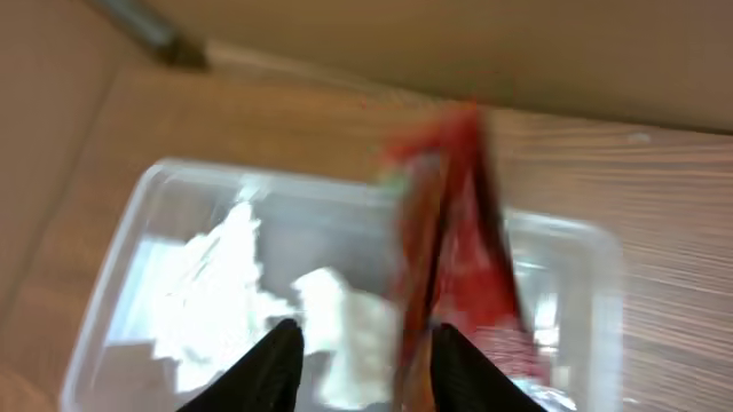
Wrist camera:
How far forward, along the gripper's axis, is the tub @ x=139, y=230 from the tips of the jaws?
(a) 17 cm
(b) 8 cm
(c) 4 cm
a

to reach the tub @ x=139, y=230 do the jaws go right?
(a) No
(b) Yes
a

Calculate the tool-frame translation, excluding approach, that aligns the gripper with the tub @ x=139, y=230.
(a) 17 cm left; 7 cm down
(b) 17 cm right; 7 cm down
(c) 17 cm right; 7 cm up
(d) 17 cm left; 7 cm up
a

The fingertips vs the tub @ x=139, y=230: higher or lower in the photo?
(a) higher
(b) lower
b

